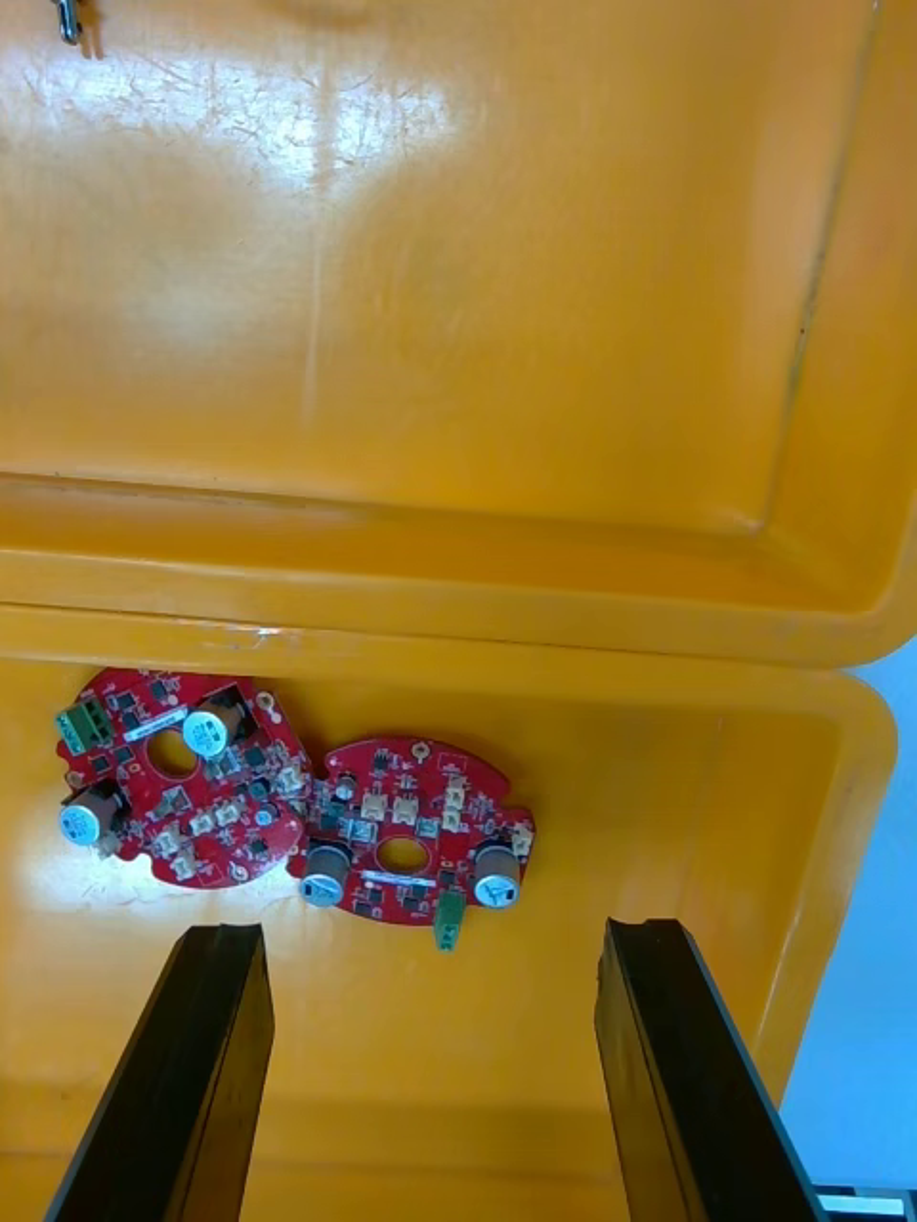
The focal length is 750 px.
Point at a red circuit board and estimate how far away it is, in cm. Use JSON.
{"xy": [390, 787], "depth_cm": 26.5}
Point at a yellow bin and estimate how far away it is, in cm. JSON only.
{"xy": [511, 384], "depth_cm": 23.6}
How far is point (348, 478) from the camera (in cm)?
24.4
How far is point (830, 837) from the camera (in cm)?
21.8
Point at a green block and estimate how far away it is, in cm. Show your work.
Pixel: (449, 909)
Endpoints: (440, 949), (454, 892)
Size in the image = √((454 - 440)² + (949 - 892)²) = 59 px
Real size ≈ 2.3 cm
Depth = focal length · real size / size in the image = 750 · 2.3 / 59 = 29.2 cm
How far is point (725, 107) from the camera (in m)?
0.21
